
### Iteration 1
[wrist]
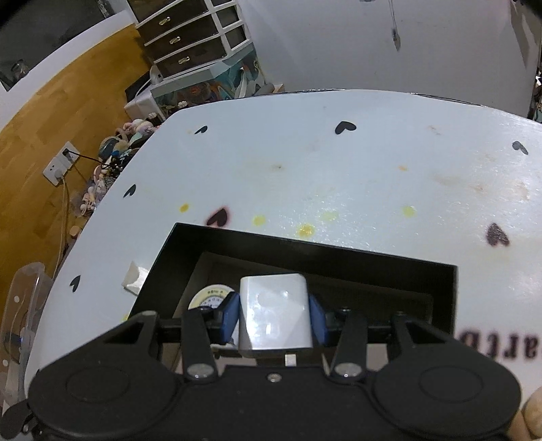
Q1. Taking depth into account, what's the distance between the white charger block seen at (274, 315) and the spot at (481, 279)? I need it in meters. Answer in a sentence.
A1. The distance separating the white charger block seen at (274, 315) and the spot at (481, 279) is roughly 0.173 metres.

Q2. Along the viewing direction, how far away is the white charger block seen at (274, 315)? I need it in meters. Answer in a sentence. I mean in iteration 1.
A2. Seen from the camera, the white charger block seen at (274, 315) lies at a depth of 0.124 metres.


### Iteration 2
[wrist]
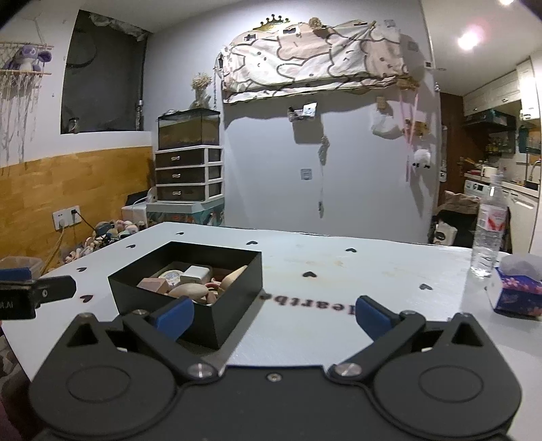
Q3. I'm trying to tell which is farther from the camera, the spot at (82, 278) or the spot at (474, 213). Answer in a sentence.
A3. In this photo, of the spot at (82, 278) and the spot at (474, 213), the more distant one is the spot at (474, 213).

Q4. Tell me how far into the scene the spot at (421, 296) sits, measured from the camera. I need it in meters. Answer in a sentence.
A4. The scene depth at the spot at (421, 296) is 0.389 metres.

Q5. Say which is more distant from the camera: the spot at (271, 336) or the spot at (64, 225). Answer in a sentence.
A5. Between the spot at (271, 336) and the spot at (64, 225), the greater distance from the camera belongs to the spot at (64, 225).

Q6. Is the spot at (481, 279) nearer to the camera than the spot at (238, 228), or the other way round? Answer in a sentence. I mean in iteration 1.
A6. Comparing the spot at (238, 228) with the spot at (481, 279), the nearer to the camera is the spot at (481, 279).

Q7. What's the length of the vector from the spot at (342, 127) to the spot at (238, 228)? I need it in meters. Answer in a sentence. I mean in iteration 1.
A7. The segment joining the spot at (342, 127) and the spot at (238, 228) has a length of 0.189 metres.

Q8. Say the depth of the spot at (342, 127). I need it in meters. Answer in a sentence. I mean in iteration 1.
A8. Along the camera's viewing axis, the spot at (342, 127) is 0.301 metres out.

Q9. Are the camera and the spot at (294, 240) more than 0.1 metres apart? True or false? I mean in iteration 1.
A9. True.

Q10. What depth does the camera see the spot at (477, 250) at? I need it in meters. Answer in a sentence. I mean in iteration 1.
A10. The range from the camera to the spot at (477, 250) is 0.168 metres.

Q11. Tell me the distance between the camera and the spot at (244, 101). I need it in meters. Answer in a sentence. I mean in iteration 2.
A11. Seen from the camera, the spot at (244, 101) lies at a depth of 1.172 metres.

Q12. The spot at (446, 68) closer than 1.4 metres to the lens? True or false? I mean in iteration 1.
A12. True.

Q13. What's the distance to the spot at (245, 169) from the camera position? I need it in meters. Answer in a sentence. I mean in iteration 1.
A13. The z-distance from the camera to the spot at (245, 169) is 0.308 metres.

